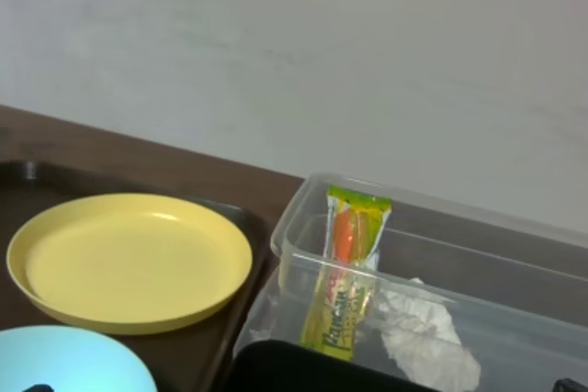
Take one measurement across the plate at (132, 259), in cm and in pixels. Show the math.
Actual size ~ 18.0 cm
Edge pixels: (8, 264), (251, 264)
Size in the image = 251 - 8 = 243 px
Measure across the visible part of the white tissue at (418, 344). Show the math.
Actual size ~ 4.5 cm
Edge pixels: (393, 359), (452, 325)
Size in the image = sqrt((452 - 393)**2 + (359 - 325)**2) = 68 px
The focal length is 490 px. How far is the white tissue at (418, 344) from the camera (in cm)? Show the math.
Depth = focal length * actual size / size in the image = 490 * 4.5 / 68 = 32.4 cm
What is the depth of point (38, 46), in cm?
61.8
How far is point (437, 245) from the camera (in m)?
0.410
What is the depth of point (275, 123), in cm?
59.3
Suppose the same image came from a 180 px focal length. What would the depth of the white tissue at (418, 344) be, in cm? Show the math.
Depth = focal length * actual size / size in the image = 180 * 4.5 / 68 = 11.9 cm
